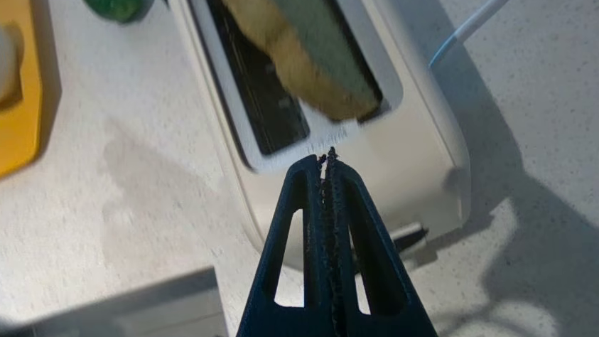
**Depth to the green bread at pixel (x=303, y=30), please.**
Approximately 0.230 meters.

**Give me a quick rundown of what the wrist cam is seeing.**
A white toaster sits on a pale speckled counter with a piece of bread sticking out of it, and the dark gripper fingers are in front of it. A yellow-orange item holding something pale is at the left edge, with a bit of something green at the top. Shadows fall across the right side of the counter.

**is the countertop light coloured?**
Yes, it's a pale speckled surface.

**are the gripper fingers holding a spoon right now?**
No, there's no spoon in the fingers.

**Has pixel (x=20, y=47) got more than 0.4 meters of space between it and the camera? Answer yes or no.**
Yes.

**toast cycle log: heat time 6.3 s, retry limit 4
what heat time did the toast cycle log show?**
The logged heat time was 6.3 s.

